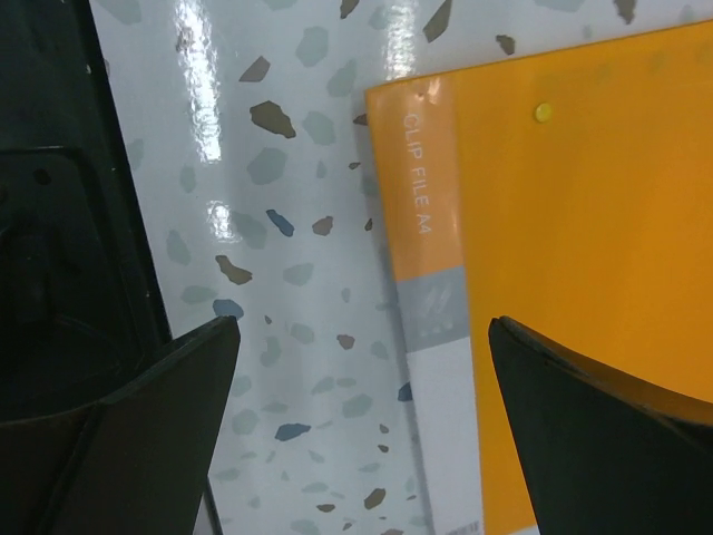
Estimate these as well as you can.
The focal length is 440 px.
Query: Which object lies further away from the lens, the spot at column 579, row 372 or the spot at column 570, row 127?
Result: The spot at column 570, row 127.
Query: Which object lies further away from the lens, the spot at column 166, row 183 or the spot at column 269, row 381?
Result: The spot at column 269, row 381.
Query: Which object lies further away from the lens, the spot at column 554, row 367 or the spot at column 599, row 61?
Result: The spot at column 599, row 61.
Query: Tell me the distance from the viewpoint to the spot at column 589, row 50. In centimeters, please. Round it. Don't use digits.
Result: Nineteen centimetres.
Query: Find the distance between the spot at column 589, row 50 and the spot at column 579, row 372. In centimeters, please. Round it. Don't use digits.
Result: Sixteen centimetres.
